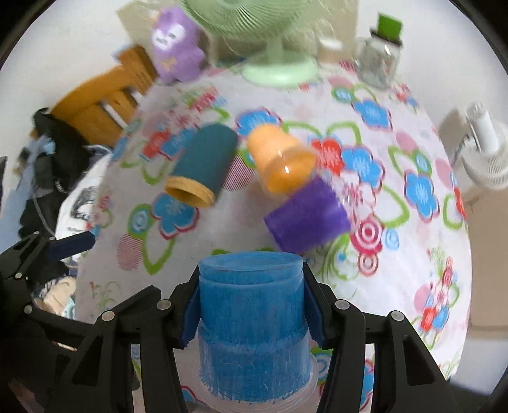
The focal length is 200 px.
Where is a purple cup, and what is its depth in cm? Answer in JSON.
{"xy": [313, 217], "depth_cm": 17.0}
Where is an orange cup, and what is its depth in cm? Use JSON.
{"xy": [284, 162], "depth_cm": 18.4}
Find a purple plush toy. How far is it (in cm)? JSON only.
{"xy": [178, 56], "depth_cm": 31.1}
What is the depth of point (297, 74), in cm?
31.4
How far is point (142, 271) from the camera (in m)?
0.238
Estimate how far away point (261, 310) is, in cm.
7.7
